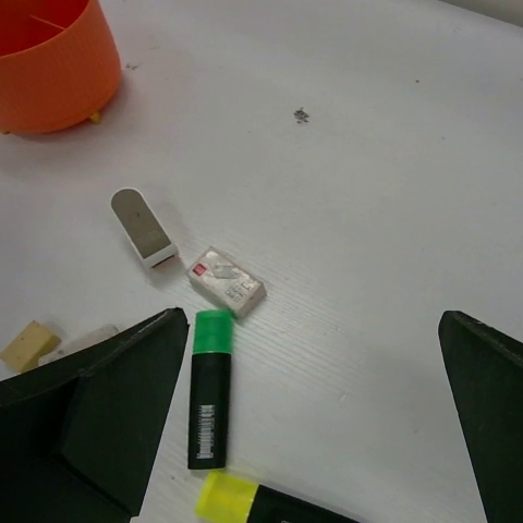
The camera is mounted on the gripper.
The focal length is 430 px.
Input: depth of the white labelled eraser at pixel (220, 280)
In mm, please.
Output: The depth is 320 mm.
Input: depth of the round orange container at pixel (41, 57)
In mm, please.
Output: The depth is 334 mm.
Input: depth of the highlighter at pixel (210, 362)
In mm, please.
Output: The depth is 291 mm.
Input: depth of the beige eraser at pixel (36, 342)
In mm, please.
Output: The depth is 301 mm.
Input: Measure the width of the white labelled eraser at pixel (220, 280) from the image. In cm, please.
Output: About 3 cm.
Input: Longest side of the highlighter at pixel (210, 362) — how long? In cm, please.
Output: That's around 10 cm.
